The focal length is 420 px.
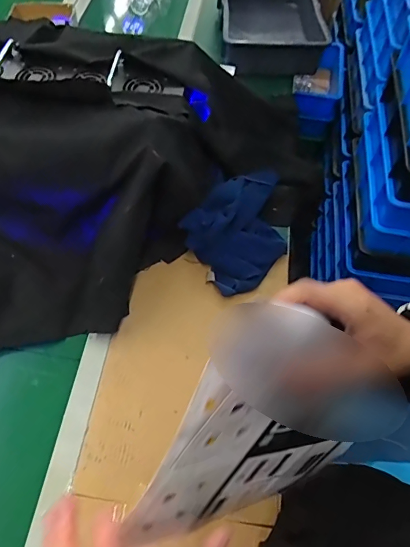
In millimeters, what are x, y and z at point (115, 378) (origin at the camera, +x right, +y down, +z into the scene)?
(-146, 170, 660)

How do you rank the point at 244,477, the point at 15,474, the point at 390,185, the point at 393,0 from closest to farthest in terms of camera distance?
1. the point at 244,477
2. the point at 15,474
3. the point at 390,185
4. the point at 393,0

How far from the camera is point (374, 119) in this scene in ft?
3.573

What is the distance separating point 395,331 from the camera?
1.069ft

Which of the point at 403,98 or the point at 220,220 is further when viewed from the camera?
the point at 403,98

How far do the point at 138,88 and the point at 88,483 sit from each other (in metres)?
0.670

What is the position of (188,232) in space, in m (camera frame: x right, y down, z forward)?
(-0.032, -0.072, 0.775)

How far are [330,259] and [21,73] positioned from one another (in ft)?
2.973

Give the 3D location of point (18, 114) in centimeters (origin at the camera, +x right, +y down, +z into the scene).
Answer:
(-29.8, -25.2, 67.4)

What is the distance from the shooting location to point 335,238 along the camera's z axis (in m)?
1.235

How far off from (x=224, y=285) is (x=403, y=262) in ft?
1.692

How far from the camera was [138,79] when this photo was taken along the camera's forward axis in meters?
0.786

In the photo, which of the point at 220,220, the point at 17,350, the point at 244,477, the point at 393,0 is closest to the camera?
the point at 244,477

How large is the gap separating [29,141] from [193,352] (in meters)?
0.427

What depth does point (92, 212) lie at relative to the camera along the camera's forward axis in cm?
69.4

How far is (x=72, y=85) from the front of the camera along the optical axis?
69.6 cm

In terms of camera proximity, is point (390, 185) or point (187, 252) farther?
point (390, 185)

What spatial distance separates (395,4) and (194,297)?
84.9 cm

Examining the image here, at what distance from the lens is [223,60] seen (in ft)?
3.787

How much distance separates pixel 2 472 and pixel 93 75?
691mm

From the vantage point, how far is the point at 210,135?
81.0 cm

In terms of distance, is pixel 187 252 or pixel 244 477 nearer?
pixel 244 477

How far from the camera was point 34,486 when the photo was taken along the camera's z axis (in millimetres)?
594
